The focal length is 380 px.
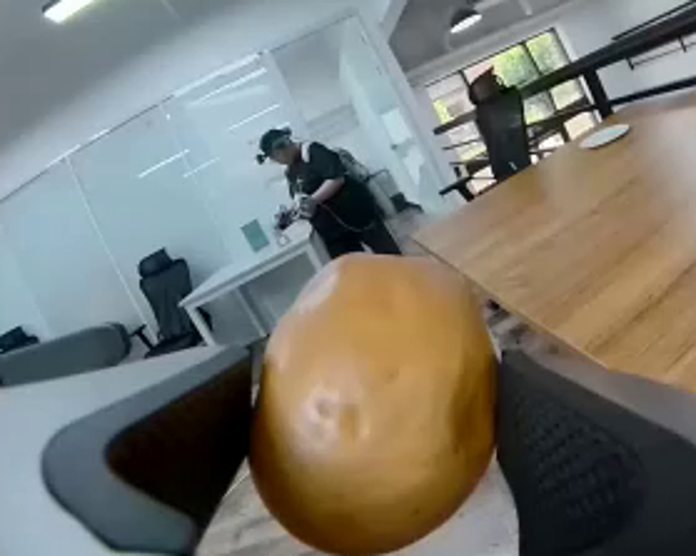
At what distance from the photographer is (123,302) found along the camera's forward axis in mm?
3587

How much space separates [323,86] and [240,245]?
1733mm

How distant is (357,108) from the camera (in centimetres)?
340.1

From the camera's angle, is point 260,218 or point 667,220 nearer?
point 667,220

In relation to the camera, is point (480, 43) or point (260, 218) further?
point (480, 43)

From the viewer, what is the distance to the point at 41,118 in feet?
9.904

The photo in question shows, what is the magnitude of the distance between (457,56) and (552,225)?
6.096 meters

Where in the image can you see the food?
[370, 402]

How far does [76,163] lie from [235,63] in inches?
74.45

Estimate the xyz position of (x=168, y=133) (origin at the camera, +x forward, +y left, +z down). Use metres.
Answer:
(3.196, 1.725, -1.281)

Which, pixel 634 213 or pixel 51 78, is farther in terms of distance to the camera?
pixel 51 78

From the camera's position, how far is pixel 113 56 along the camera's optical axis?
2.911 meters

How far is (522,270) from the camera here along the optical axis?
1.987 feet

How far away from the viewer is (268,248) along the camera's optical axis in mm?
3070

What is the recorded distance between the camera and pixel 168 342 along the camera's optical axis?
3218 millimetres

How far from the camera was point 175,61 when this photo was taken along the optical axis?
2996mm

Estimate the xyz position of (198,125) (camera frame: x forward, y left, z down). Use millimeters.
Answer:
(3202, 1431, -1357)

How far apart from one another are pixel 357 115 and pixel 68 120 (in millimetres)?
2933
